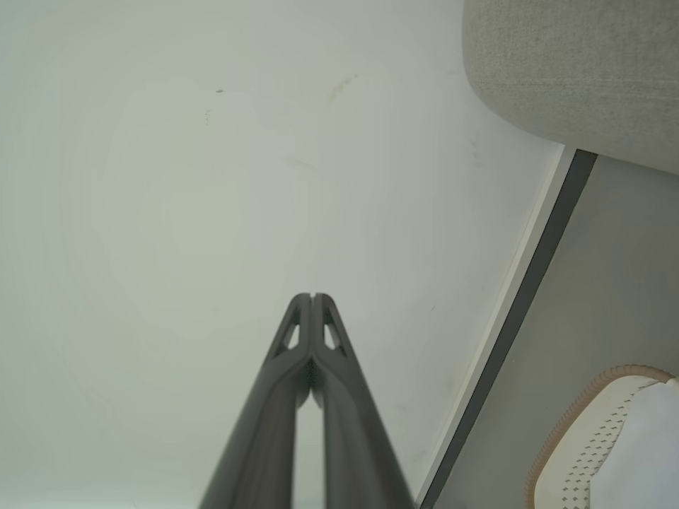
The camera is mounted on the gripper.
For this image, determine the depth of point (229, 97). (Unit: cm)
around 48.8cm
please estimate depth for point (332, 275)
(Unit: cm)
around 61.4cm
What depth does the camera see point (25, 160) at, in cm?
around 48.1cm
